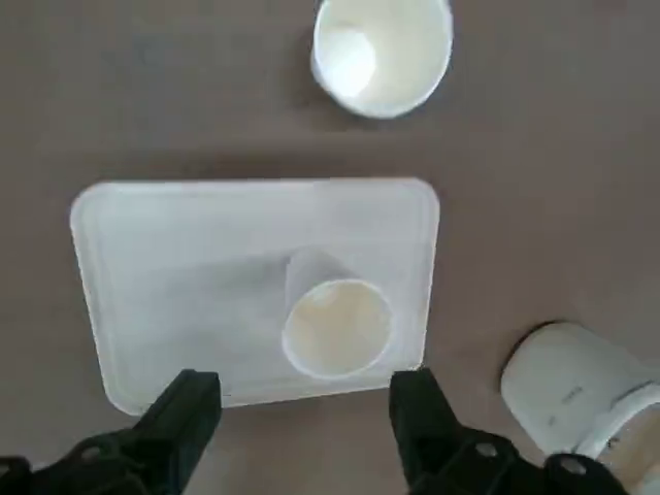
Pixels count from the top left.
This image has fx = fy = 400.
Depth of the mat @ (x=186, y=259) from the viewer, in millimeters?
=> 335 millimeters from the camera.
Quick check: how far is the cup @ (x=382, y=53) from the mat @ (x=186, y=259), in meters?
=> About 0.227 meters, straight-line.
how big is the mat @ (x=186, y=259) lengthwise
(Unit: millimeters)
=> It comes to about 307 millimeters.
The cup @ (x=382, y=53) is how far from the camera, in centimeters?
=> The cup @ (x=382, y=53) sits about 30.2 centimeters away.
